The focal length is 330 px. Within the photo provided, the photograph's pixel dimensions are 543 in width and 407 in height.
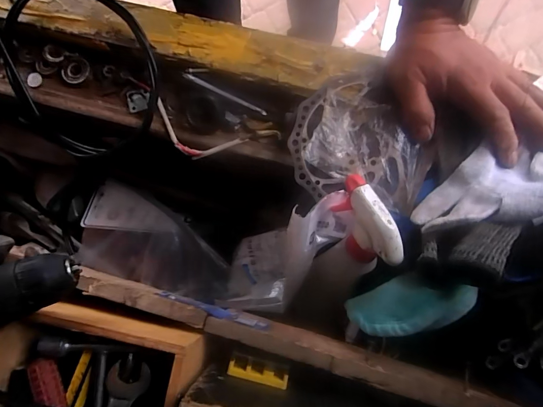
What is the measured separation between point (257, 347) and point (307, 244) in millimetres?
108

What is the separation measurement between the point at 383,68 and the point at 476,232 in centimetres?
18.6

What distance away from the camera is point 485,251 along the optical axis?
0.794 feet

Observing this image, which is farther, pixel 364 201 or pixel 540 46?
pixel 540 46

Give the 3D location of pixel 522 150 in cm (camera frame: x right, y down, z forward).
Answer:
(22.8, -4.8, 30.4)

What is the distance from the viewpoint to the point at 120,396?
26.6cm

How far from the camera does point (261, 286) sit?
1.555ft

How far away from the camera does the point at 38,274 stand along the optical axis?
0.238 meters

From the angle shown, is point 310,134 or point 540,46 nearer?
point 310,134

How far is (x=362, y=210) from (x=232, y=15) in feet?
1.533

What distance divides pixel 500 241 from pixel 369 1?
109.3cm

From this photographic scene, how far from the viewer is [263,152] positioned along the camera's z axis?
0.395 m

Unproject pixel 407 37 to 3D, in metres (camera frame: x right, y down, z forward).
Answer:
(0.132, -0.161, 0.330)

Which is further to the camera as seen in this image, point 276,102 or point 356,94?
point 276,102

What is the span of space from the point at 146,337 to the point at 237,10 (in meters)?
0.587

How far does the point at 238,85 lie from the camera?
39.3 cm

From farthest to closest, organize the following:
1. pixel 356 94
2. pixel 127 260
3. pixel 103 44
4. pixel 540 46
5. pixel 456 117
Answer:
pixel 540 46 > pixel 127 260 > pixel 103 44 > pixel 356 94 > pixel 456 117

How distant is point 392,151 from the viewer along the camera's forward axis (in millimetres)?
343

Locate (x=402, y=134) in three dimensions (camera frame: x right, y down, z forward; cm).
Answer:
(13.1, -6.8, 33.5)

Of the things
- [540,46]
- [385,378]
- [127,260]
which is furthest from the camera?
[540,46]

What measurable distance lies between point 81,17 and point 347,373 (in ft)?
1.543

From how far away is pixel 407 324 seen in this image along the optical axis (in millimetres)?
268

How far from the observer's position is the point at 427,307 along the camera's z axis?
261 millimetres
